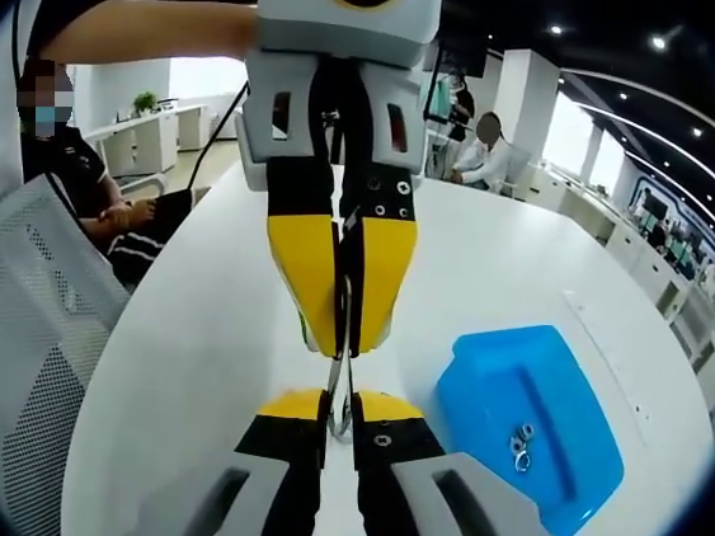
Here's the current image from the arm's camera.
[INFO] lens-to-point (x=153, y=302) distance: 20.1 centimeters
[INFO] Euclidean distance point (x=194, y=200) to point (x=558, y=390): 107.4 centimeters
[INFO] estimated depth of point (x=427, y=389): 19.2 centimeters
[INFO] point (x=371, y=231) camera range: 9.0 centimeters
